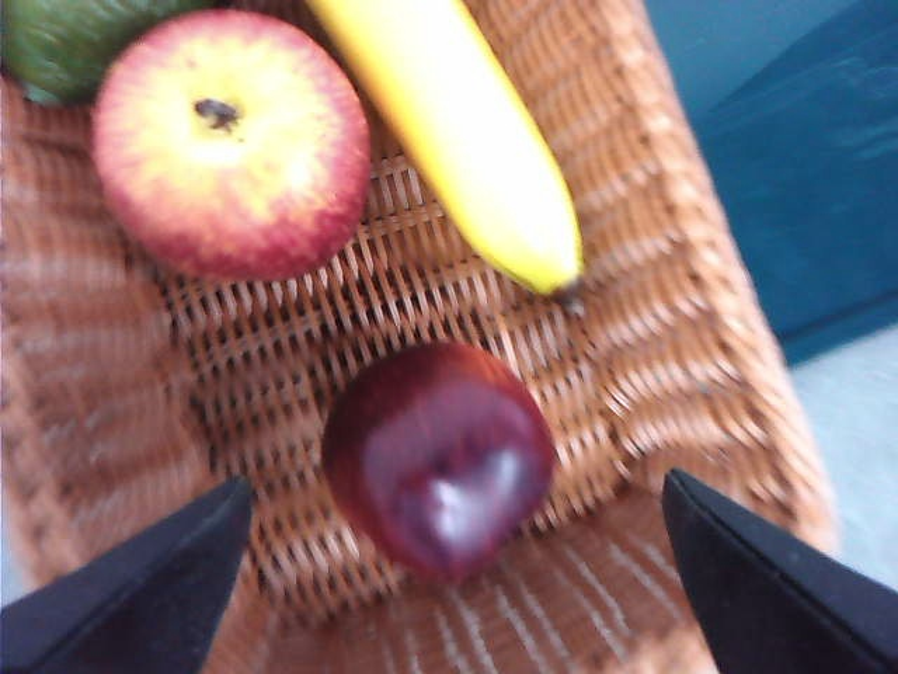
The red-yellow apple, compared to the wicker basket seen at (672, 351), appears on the left side in the image.
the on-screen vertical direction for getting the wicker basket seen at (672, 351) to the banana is up
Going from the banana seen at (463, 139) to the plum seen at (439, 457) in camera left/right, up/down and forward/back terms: 6 millimetres to the left, 86 millimetres down and 31 millimetres back.
